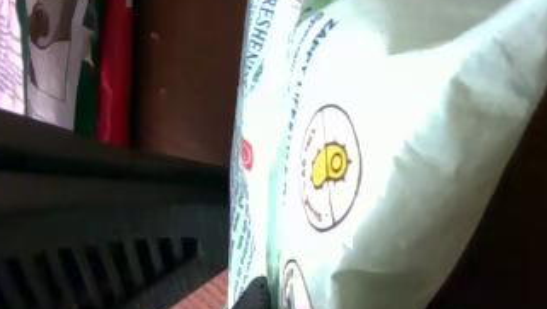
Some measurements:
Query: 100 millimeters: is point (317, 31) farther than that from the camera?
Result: nope
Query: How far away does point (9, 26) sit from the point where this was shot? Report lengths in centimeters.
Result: about 25.7 centimeters
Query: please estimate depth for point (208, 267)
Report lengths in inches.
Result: about 5.1 inches
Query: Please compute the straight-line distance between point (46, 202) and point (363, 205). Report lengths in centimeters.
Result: about 6.8 centimeters
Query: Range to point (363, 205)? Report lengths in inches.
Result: about 2.7 inches
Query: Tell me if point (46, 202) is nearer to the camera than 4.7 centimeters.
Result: nope
